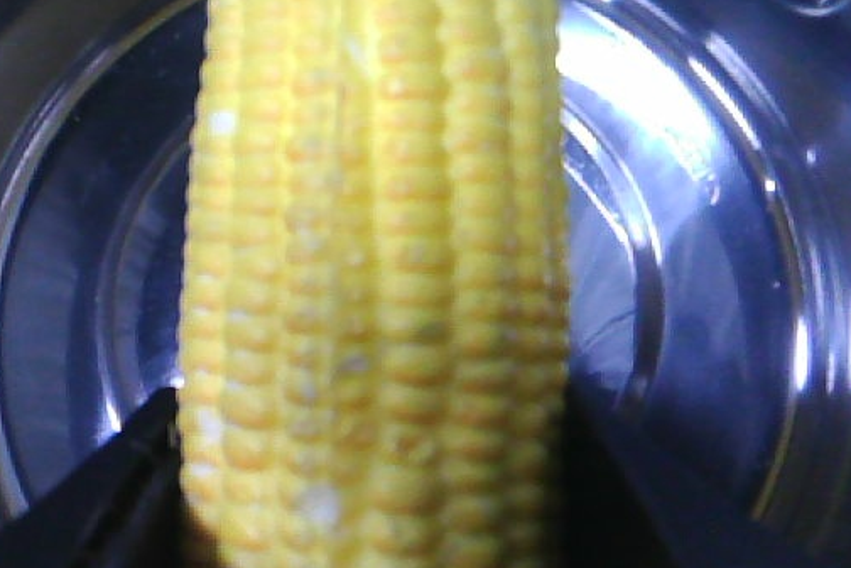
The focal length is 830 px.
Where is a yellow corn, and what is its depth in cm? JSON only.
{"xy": [375, 298], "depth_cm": 8.1}
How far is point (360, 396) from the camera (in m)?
0.081
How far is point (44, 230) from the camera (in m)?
0.199
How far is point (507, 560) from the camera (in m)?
0.084
